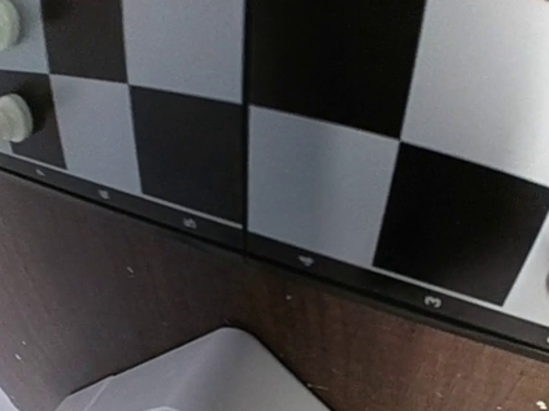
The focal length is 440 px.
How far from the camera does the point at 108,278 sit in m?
0.182

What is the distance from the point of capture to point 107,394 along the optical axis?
20.7cm

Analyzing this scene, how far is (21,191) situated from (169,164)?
0.381 ft

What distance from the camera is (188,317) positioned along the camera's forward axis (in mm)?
168

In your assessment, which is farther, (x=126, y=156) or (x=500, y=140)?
(x=126, y=156)

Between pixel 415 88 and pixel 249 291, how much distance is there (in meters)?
0.093

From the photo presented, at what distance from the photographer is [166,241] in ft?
0.493

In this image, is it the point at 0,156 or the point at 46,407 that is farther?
the point at 46,407

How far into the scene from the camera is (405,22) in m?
0.067

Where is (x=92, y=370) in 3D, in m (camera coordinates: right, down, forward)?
(-0.122, 0.105, 0.257)

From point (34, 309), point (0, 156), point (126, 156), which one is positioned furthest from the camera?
point (34, 309)

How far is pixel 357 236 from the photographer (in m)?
0.094

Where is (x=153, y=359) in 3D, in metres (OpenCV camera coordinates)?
(-0.059, 0.073, 0.196)

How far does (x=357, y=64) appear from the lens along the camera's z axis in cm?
7.5

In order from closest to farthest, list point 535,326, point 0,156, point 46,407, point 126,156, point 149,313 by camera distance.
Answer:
point 535,326, point 126,156, point 0,156, point 149,313, point 46,407

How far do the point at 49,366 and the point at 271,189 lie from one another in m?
0.299

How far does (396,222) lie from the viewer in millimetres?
88

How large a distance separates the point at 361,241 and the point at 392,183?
0.055ft

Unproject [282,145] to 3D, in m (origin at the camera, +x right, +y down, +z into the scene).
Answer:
(0.002, -0.012, 0.091)

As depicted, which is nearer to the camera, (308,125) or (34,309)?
(308,125)

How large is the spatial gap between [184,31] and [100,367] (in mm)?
230

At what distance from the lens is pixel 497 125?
0.069m

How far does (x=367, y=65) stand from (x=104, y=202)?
3.56 inches
